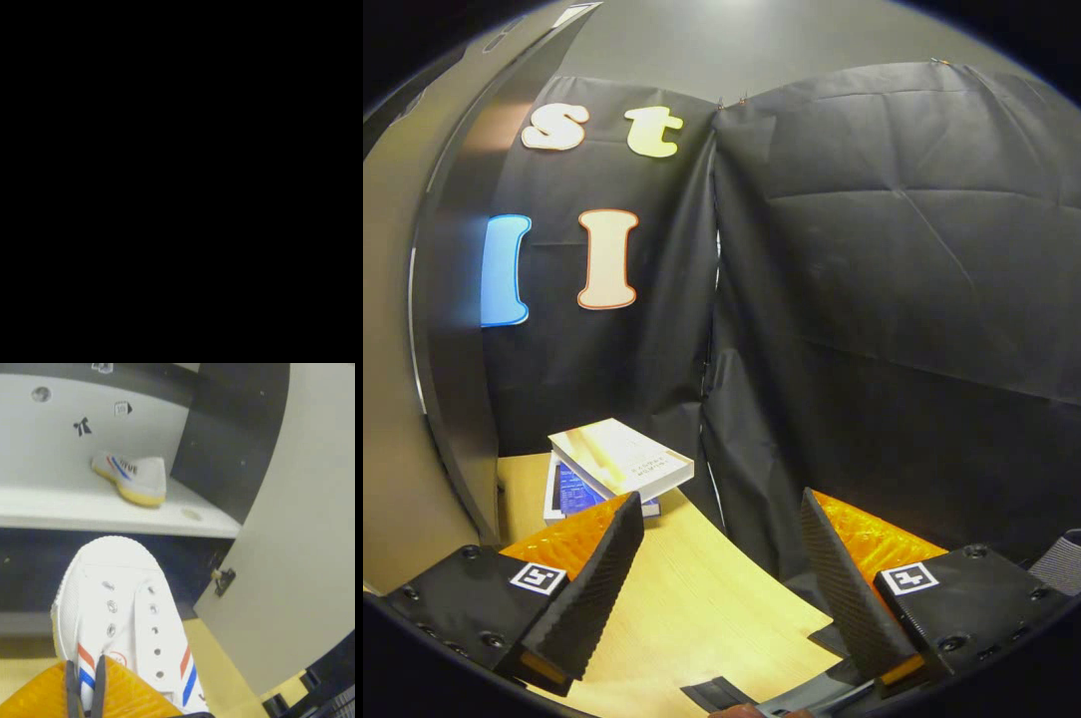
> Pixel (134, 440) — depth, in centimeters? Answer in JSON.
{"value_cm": 43}
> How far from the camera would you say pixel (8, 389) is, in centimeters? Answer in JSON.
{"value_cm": 25}
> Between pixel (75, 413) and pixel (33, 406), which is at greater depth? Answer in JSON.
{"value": "pixel (75, 413)"}
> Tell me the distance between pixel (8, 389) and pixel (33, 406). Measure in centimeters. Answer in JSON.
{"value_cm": 6}
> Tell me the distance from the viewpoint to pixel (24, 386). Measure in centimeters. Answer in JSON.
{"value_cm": 27}
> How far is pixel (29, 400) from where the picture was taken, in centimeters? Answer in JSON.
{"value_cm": 28}
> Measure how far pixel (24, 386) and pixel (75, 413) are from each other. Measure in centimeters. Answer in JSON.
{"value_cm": 10}
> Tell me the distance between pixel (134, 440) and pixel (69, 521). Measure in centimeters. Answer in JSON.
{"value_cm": 26}
